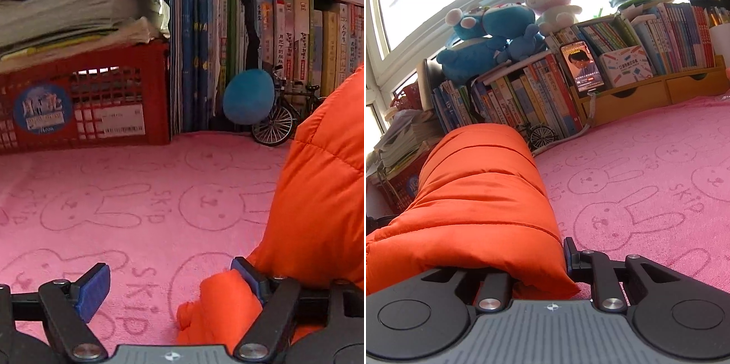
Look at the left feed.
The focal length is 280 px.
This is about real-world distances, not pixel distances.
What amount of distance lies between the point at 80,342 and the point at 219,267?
5.19 inches

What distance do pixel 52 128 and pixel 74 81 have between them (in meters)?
0.079

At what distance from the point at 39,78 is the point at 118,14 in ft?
0.495

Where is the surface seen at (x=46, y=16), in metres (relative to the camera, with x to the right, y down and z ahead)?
(-0.154, -0.196, 0.261)

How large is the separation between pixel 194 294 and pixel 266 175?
0.173m

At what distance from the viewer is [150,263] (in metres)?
0.183

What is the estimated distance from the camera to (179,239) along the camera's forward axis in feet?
0.675

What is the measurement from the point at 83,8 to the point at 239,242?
0.924 feet

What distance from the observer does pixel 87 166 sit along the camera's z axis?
12.70 inches

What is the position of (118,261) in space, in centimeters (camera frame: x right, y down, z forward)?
(-4.4, 5.4, 18.5)

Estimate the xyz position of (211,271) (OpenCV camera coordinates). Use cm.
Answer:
(1.9, 5.7, 17.5)

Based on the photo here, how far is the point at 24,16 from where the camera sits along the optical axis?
0.867 feet

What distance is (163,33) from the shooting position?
1.062 feet

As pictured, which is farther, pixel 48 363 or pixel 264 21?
pixel 264 21

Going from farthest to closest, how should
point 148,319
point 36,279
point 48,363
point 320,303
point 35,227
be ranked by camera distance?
point 35,227, point 36,279, point 148,319, point 320,303, point 48,363

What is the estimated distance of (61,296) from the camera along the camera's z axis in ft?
0.275

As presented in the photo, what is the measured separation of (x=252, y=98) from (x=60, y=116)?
0.851ft

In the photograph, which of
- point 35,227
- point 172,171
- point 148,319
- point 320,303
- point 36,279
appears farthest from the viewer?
point 172,171

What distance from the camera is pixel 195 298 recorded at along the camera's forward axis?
0.514 feet

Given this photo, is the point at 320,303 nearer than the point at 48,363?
No

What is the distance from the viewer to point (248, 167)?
1.008 ft

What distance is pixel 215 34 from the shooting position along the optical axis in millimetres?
325
